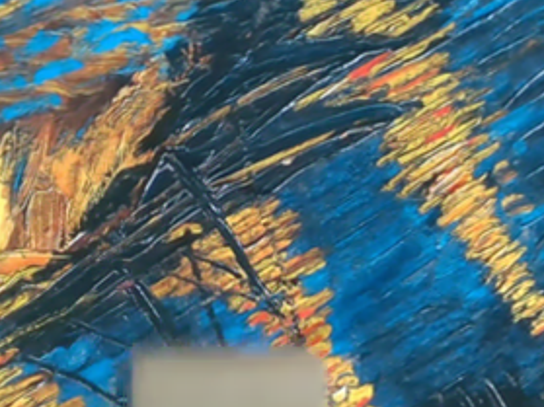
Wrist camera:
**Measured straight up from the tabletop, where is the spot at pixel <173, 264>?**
Measured up from the tabletop, the spot at pixel <173, 264> is at 0.0cm.

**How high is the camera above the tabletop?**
The camera is 42.9cm above the tabletop.

